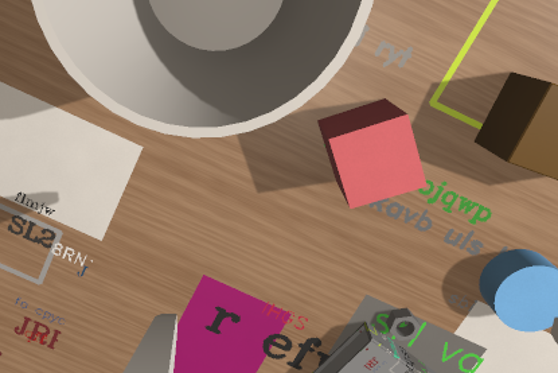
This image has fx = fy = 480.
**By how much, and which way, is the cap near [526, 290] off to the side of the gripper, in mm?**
107 right

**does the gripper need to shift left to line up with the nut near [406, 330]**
Nope.

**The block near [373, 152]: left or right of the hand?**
right

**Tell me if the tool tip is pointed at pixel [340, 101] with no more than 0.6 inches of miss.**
Nope.

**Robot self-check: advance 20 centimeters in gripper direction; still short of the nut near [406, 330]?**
Nope.

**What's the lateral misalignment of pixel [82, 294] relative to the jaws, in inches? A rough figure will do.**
4 left

